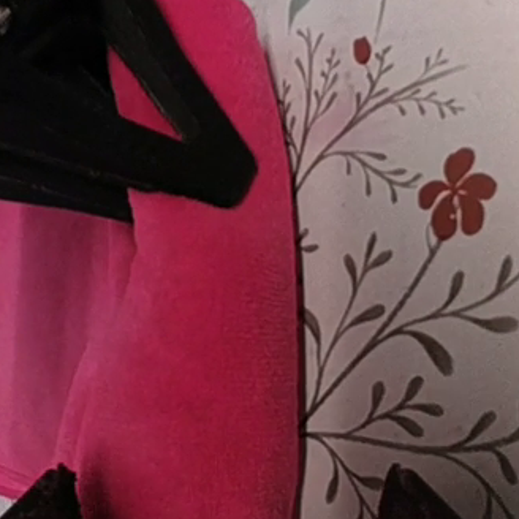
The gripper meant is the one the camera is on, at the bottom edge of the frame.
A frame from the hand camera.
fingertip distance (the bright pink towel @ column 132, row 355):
35 millimetres
